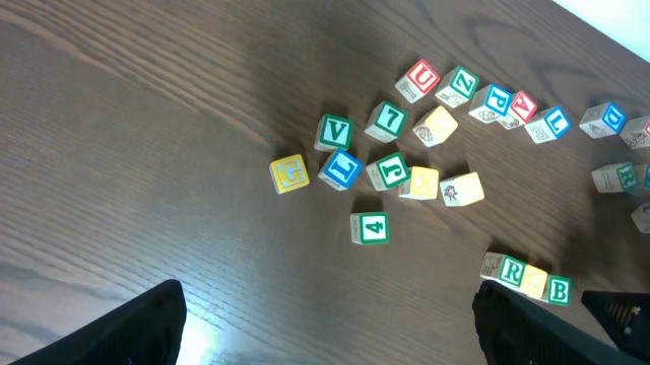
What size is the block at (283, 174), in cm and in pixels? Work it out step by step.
Physical size ≈ 3.2 cm
Edge pixels: (272, 179), (304, 168)
Size in pixels = √((304 − 272)² + (179 − 168)²) = 34 px
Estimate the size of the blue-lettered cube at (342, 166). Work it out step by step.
Physical size ≈ 3.5 cm
Edge pixels: (331, 184), (351, 155)
Size in pixels = √((351 − 331)² + (184 − 155)²) = 35 px
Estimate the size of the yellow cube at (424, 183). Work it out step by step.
Physical size ≈ 3.5 cm
Edge pixels: (404, 181), (437, 185)
Size in pixels = √((437 − 404)² + (185 − 181)²) = 33 px
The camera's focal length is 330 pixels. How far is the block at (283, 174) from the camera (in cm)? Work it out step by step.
Distance from the camera = focal length × physical size / size in pixels = 330 × 3.2 / 34 = 31.1 cm
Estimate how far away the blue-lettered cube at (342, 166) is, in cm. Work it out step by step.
Distance from the camera = focal length × physical size / size in pixels = 330 × 3.5 / 35 = 33.0 cm
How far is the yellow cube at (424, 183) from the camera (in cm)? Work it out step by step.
Distance from the camera = focal length × physical size / size in pixels = 330 × 3.5 / 33 = 35.0 cm
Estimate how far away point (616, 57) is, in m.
0.459
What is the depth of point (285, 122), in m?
0.346
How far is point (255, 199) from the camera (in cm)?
33.2
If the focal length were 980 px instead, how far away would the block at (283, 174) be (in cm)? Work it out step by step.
Distance from the camera = focal length × physical size / size in pixels = 980 × 3.2 / 34 = 92.2 cm
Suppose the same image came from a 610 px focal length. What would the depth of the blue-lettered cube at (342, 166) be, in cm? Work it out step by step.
Distance from the camera = focal length × physical size / size in pixels = 610 × 3.5 / 35 = 61.0 cm
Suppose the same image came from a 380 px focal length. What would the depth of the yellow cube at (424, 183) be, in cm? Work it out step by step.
Distance from the camera = focal length × physical size / size in pixels = 380 × 3.5 / 33 = 40.3 cm
